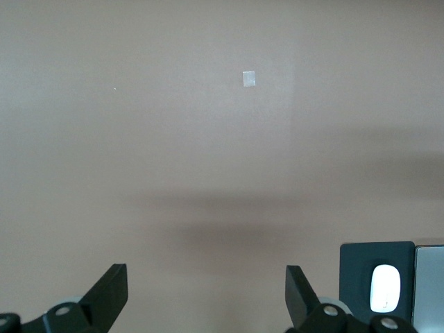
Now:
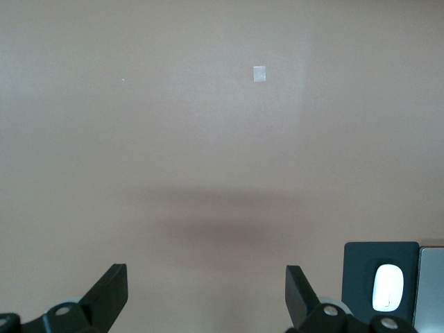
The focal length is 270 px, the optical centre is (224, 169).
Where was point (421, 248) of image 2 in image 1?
[417, 247]
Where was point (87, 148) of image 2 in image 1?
[80, 157]
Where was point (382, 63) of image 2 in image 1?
[370, 65]
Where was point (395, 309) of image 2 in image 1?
[393, 309]
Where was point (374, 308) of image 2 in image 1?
[372, 309]
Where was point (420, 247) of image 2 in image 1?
[416, 246]
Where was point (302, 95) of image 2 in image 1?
[291, 98]
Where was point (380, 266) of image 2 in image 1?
[376, 267]
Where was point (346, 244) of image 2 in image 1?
[342, 245]
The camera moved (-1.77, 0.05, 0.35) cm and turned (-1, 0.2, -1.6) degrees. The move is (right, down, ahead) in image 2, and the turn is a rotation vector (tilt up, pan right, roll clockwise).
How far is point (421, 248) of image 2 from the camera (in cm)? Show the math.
Same point in image 1: (417, 247)
Lens distortion: small
With the camera's turn undone = (417, 247) rotated by (1, -0.2, 1.6) degrees = (412, 247)
Disparity in x = 412 − 421 = -9 px, too small to triangulate
Depth ≈ 58.5 cm
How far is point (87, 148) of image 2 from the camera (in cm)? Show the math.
Same point in image 1: (80, 157)
Lens distortion: small
With the camera's turn undone = (80, 157) rotated by (1, -0.2, 1.6) degrees = (79, 148)
Disparity in x = 79 − 87 = -8 px, too small to triangulate
Depth ≈ 57.7 cm
